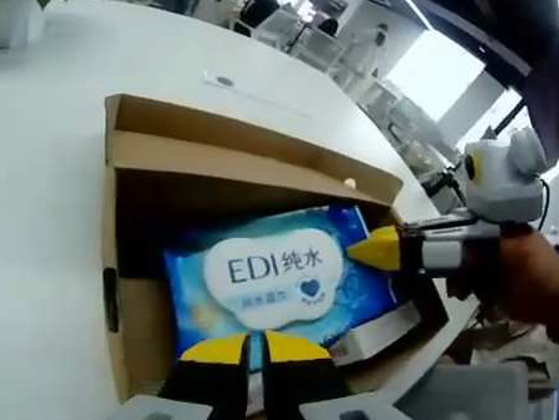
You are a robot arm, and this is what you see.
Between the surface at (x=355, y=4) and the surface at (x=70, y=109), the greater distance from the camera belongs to the surface at (x=355, y=4).
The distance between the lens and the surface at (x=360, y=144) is 69.2 cm.
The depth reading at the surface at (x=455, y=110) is 386.3 cm.
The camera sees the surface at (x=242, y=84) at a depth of 52.6 cm.
